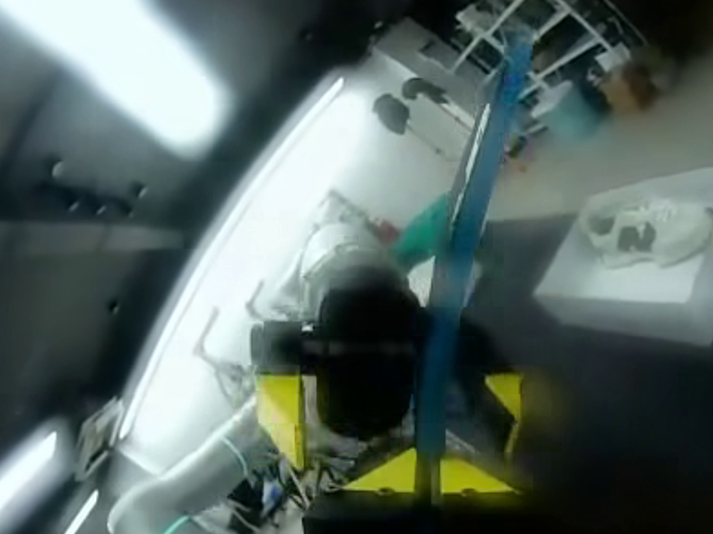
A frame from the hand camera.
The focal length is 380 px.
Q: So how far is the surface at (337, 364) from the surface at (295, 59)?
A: The distance from the surface at (337, 364) to the surface at (295, 59) is 5.0 m.
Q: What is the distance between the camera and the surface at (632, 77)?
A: The camera's distance to the surface at (632, 77) comes out to 2.3 m.
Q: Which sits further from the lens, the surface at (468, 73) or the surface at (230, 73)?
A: When the surface at (230, 73) and the surface at (468, 73) are compared by camera distance, the farther is the surface at (468, 73).
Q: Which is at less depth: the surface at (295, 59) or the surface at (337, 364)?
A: Of the surface at (295, 59) and the surface at (337, 364), the shallower in depth is the surface at (337, 364).
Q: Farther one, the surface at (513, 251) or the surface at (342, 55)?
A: Comparing how far the surface at (513, 251) and the surface at (342, 55) are from the camera, the farther is the surface at (342, 55).
